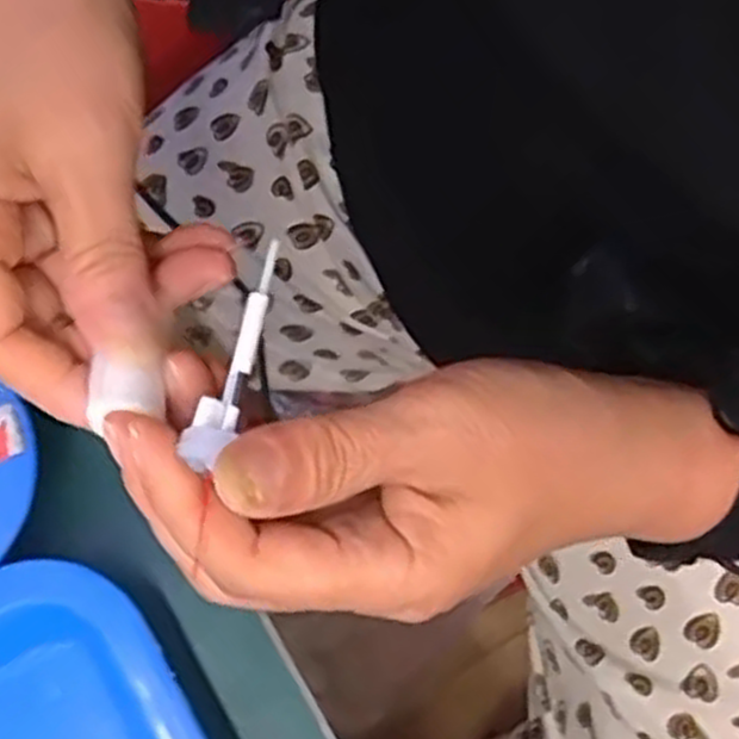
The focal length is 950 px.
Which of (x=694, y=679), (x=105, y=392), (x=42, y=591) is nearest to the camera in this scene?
(x=105, y=392)

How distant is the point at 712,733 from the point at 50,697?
34.8 centimetres

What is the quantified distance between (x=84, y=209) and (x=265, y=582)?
0.333 ft

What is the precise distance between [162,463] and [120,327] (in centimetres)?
3.9

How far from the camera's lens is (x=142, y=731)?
0.982ft

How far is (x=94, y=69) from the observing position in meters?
0.228

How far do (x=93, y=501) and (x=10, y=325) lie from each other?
0.106 m

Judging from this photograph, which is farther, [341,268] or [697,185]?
[341,268]

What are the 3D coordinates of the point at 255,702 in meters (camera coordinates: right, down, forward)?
(-0.038, 0.111, 0.311)

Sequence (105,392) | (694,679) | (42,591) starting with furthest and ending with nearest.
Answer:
(694,679)
(42,591)
(105,392)

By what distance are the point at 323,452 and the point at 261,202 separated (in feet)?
1.113

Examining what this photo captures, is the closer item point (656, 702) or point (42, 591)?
point (42, 591)

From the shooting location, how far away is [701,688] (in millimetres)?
496

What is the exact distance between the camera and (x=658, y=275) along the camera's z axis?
0.297 metres

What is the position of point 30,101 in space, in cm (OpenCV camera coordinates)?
(-8.1, -6.4, 22.3)

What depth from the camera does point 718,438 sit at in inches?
10.06

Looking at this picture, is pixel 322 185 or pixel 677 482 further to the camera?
pixel 322 185

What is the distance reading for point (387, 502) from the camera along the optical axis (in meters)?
0.233

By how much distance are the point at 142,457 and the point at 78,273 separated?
5.2cm

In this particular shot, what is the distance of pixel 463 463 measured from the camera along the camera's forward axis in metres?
0.225

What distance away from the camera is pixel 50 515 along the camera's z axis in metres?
0.317

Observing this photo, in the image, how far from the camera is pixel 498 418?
8.98 inches

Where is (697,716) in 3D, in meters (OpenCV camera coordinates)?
(0.168, 0.178, 0.496)
